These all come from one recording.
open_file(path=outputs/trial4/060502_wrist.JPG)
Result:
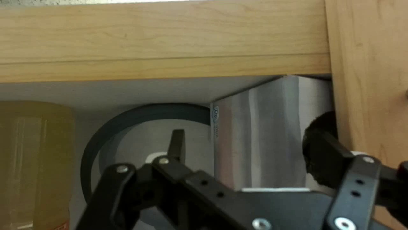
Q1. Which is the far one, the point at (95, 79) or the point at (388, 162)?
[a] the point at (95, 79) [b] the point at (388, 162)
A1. a

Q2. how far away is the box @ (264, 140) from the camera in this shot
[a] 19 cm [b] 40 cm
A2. a

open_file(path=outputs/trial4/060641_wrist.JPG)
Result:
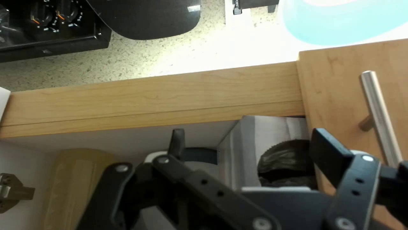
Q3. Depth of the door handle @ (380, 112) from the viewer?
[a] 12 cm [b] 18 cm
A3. b

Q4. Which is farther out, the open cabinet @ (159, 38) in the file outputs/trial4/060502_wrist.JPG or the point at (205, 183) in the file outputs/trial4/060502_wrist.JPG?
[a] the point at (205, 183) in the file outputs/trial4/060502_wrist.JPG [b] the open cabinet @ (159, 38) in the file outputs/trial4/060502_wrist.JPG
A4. b

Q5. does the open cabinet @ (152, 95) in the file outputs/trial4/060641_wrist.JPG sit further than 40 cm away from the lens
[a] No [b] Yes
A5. a

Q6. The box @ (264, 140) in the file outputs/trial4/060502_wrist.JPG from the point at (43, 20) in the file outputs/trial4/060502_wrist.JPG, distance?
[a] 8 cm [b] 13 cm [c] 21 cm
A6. c

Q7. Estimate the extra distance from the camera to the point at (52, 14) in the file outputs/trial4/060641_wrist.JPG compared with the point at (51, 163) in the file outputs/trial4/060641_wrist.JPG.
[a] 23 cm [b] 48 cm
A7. a

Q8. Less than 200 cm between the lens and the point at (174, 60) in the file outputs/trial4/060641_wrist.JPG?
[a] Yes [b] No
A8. a

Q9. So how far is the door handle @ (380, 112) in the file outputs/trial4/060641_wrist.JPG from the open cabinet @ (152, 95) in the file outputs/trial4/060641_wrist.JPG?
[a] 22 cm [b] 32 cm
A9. a

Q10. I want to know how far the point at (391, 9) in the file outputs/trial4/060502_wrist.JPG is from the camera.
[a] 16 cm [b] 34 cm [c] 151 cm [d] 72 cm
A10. a

